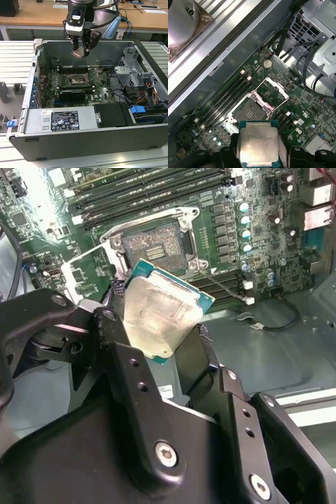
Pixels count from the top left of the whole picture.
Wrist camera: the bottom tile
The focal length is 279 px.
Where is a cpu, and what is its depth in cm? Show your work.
Position in the image: (160, 318)
Edge pixels: (124, 295), (189, 332)
Size in pixels = √((189 − 124)² + (332 − 295)²) = 75 px
True size ≈ 4.0 cm
Distance from the camera = focal length × true size ÷ size in pixels = 279 × 4.0 ÷ 75 = 14.9 cm
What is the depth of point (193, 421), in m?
0.087
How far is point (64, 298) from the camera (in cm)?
10.7
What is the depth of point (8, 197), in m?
0.264
